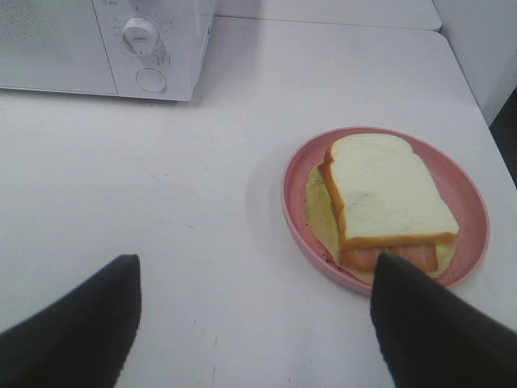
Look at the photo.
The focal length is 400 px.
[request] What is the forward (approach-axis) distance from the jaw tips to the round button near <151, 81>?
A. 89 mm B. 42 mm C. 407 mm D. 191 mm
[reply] C. 407 mm
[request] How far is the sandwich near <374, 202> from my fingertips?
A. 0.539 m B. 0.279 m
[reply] B. 0.279 m
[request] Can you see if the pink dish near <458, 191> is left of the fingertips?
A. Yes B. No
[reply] B. No
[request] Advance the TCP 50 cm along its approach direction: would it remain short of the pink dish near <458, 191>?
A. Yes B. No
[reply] B. No
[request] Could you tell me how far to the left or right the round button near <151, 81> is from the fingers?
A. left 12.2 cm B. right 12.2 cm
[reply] A. left 12.2 cm
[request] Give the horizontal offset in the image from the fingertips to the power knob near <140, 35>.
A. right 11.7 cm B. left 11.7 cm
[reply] B. left 11.7 cm
